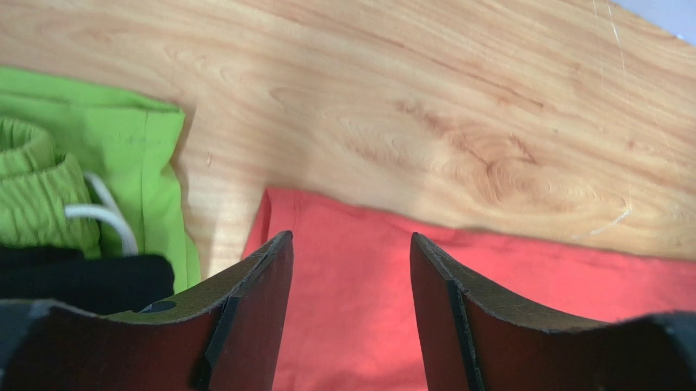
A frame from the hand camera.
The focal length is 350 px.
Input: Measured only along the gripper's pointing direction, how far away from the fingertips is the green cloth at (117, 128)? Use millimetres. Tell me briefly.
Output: Looks like 67 millimetres.
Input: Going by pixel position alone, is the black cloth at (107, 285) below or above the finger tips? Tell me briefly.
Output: The black cloth at (107, 285) appears below the finger tips in the picture.
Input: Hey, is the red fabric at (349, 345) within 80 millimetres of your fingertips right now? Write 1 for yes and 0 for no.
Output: 0
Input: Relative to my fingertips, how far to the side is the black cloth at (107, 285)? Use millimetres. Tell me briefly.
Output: 104 millimetres left.
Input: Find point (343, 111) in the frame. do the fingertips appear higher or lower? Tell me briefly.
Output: In the frame, the fingertips appear lower than point (343, 111).
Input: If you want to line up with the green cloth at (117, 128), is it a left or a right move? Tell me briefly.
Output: Left, no doubt.
